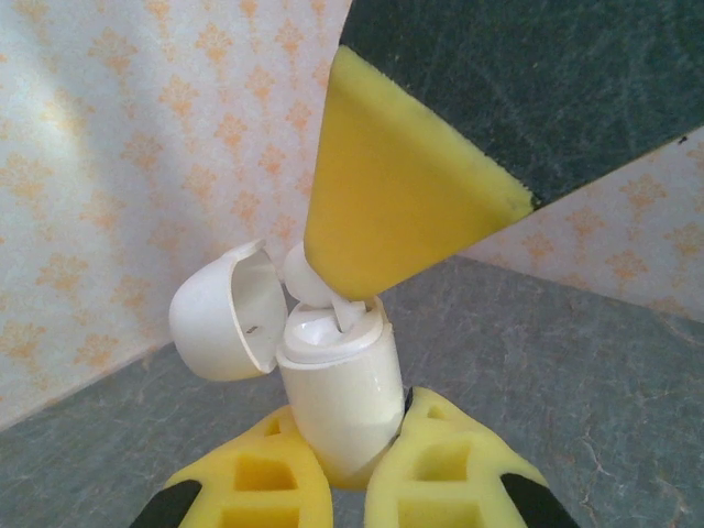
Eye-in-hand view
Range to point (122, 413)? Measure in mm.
Close to 542 mm.
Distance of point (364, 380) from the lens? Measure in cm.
It's roughly 7.0 cm from the lens.
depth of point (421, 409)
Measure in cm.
The camera is 8.0 cm from point (421, 409).
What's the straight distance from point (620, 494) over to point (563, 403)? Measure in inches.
Estimated: 4.5 in.
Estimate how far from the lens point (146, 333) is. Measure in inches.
Approximately 25.8 in.
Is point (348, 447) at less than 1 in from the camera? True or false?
False
